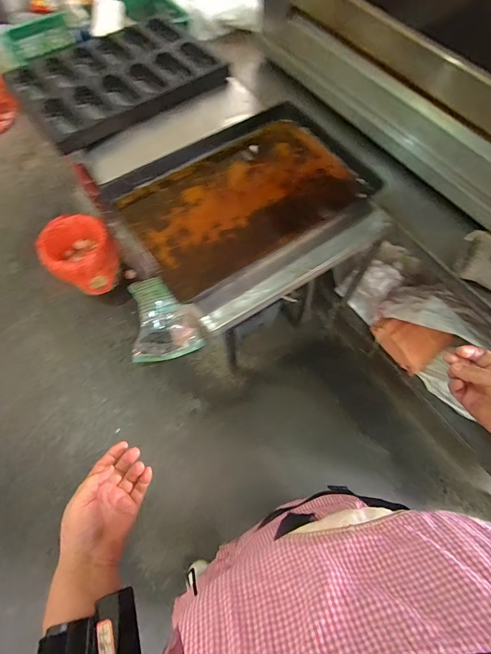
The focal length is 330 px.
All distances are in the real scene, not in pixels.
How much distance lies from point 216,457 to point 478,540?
1.177m

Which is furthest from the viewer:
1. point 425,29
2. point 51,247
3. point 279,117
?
point 51,247

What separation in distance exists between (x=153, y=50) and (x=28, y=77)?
1.319 feet

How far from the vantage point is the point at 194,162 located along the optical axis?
911 mm

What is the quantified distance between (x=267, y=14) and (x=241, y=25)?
5.59 inches

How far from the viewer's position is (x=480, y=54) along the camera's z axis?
67.6 centimetres

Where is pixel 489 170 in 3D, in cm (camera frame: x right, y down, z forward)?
(58.0, -37.3, 79.1)

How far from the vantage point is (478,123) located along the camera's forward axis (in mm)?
758

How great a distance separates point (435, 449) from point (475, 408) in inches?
41.87

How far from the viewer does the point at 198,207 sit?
840mm

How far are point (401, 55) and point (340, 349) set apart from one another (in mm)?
984

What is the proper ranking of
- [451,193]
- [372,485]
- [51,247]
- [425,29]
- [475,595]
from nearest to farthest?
[475,595] < [425,29] < [451,193] < [372,485] < [51,247]

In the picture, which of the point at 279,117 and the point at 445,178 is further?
the point at 279,117

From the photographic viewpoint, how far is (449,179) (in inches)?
33.85

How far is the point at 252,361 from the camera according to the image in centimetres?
149.9

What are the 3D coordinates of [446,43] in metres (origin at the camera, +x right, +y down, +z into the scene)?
(0.433, -0.611, 0.717)

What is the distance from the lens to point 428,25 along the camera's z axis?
730 millimetres

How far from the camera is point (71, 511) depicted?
0.367 m

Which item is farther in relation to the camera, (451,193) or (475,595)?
(451,193)

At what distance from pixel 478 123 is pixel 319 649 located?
99.0cm

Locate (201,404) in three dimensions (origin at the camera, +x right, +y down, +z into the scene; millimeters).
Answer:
(-181, 320, 1382)

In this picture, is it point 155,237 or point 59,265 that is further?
point 59,265

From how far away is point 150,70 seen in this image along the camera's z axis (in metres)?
1.065
